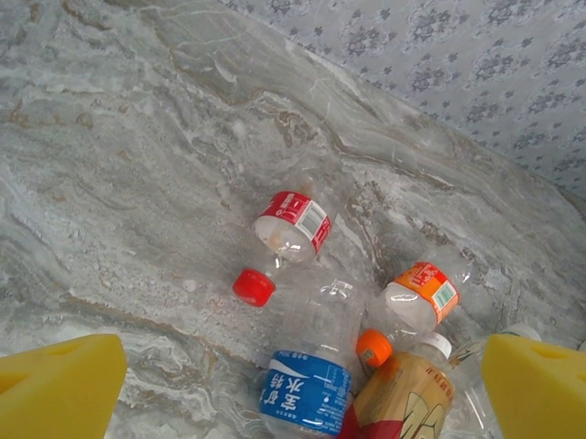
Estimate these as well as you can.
camera range to the blue label at 306,389:
25 cm
width (the red cap at 253,287):
3 cm
the red cap at 253,287 observed depth:
28 cm
direct distance the blue label at 306,389–the red cap at 253,287:
8 cm
